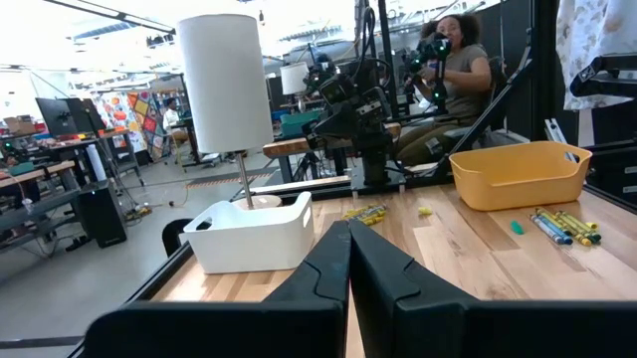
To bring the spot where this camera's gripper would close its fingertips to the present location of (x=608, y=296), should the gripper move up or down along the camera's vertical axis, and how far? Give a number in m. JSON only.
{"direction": "down", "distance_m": 0.101}

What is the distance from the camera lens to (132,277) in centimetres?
248.4

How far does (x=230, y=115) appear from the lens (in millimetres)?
610

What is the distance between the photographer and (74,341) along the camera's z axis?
184.6 centimetres

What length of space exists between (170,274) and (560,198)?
670 millimetres

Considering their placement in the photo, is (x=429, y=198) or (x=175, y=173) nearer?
(x=429, y=198)

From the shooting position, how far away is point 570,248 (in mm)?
421

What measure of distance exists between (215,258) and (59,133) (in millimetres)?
4375

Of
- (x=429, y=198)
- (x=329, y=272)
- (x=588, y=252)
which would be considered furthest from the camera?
(x=429, y=198)

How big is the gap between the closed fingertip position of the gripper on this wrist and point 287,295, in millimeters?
53

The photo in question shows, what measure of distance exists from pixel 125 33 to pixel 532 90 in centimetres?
567.4

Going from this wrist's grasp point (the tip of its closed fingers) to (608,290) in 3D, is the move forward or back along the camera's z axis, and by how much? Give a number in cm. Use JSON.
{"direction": "forward", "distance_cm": 23.0}

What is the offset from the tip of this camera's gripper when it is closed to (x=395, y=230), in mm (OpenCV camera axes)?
(121, 66, 456)

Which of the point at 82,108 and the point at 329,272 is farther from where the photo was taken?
the point at 82,108

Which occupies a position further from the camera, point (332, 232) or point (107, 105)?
point (107, 105)

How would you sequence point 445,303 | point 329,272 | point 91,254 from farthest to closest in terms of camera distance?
point 91,254 → point 329,272 → point 445,303

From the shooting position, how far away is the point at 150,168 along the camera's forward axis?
18.875 feet

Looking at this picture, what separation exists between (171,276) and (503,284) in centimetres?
49.5

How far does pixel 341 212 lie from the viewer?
2.255 feet

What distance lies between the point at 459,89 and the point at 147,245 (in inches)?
116.65

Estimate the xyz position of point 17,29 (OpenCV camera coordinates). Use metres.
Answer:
(-3.955, -1.989, 4.178)

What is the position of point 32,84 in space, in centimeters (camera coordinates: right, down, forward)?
(-393.4, -133.4, 435.5)

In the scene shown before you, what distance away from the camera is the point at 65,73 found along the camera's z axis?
4593mm

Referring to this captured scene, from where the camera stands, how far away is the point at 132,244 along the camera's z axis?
10.368 ft

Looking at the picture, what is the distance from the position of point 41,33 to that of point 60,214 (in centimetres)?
257.8

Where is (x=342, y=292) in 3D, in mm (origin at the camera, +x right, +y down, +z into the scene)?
(4, 21, 61)

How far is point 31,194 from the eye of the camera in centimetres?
305.1
